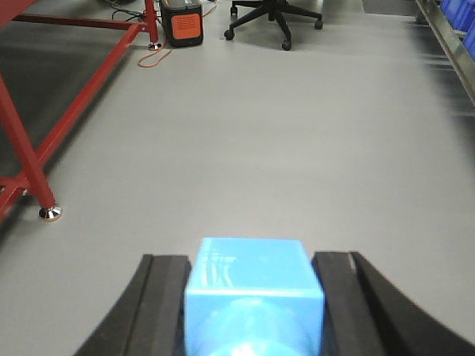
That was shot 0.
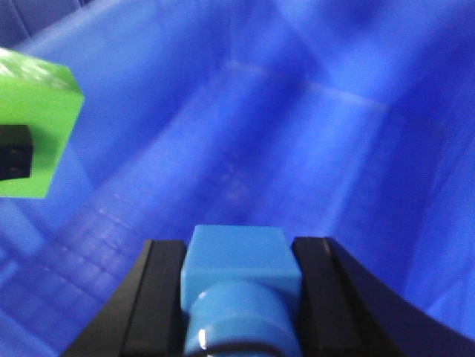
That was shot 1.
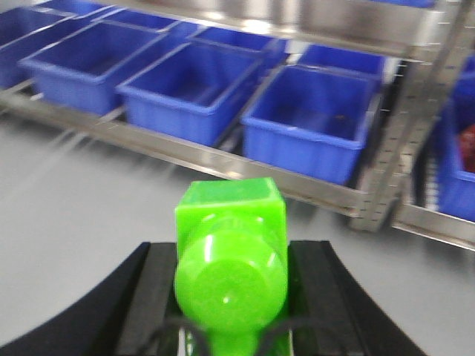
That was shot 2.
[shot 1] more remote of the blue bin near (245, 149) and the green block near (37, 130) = the blue bin
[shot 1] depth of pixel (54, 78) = 0.18 m
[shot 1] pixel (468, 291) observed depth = 0.21 m
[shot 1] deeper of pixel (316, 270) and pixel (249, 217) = pixel (249, 217)
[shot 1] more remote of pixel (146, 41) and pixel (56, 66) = pixel (146, 41)
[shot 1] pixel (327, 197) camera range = 0.37 m
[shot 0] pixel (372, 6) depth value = 2.90 m
